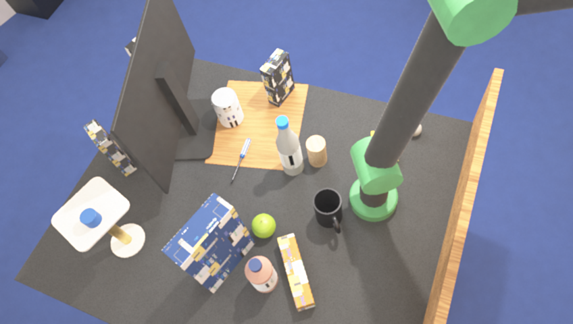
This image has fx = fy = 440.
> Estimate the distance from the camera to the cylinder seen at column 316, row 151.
About 117.4 cm from the camera.
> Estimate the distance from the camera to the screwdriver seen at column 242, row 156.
About 128.4 cm from the camera.
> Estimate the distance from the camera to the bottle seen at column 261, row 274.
About 101.0 cm from the camera.
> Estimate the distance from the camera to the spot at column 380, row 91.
About 225.0 cm from the camera.
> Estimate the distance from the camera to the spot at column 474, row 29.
About 60.8 cm from the camera.
